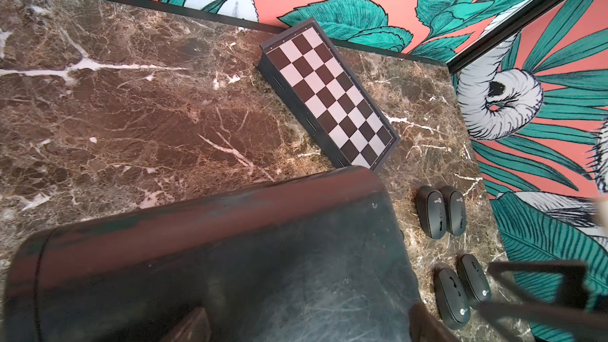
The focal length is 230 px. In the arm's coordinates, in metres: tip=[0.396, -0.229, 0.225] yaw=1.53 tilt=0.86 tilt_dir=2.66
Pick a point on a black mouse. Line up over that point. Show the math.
Black mouse: at (451, 298)
Going straight down, the gripper lands at: (286, 308)
Error right in the image ~ 0.368 m
Error up in the image ~ -0.034 m, after correcting for the viewing angle (in raw pixels, the point is above the landing spot)
Image right, in the arm's axes = (cos(yaw), sin(yaw)) = (cos(1.53), sin(1.53)) = (0.041, 0.999)
Image up, in the arm's axes = (-sin(yaw), cos(yaw)) = (-0.999, 0.041)
Move = error right * image right + error up * image up = 0.368 * (0.041, 0.999) + (-0.034) * (-0.999, 0.041) = (0.049, 0.366) m
Target = tip + move = (0.396, -0.229) + (0.049, 0.366) = (0.445, 0.137) m
Length of the move = sqrt(0.049**2 + 0.366**2) = 0.369 m
Lined up before the move (within 0.02 m)? 0.369 >= 0.02, so no
